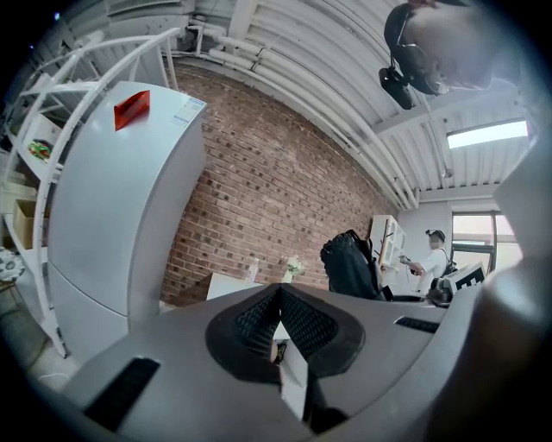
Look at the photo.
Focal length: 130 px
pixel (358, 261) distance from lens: 20.8 centimetres.
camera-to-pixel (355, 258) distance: 21.1 centimetres.
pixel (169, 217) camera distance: 54.6 centimetres.
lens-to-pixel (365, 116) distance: 123.2 centimetres.
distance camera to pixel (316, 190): 129.2 centimetres.
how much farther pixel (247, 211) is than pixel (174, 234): 28.7 centimetres.
